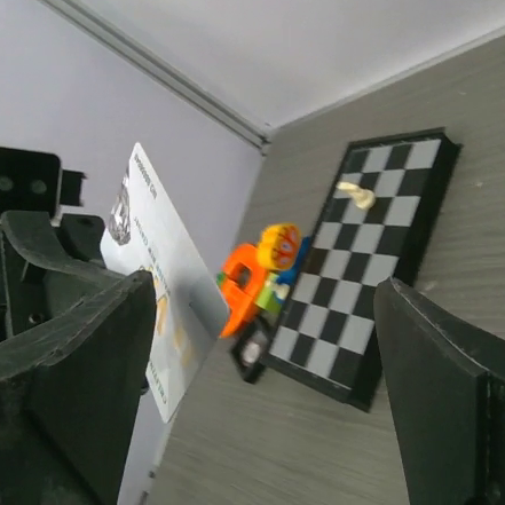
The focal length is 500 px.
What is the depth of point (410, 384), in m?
0.11
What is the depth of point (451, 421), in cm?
8.7
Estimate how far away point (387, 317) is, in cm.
13.4
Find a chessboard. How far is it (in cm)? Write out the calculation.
Position in the image: (370, 241)
Endpoints: (314, 388), (409, 134)
Apparent size = sqrt((409 - 314)**2 + (388 - 134)**2) = 271 px
Physical size ~ 31.6 cm
Distance from the camera = focal length * physical size / apparent size = 500 * 31.6 / 271 = 58.3 cm
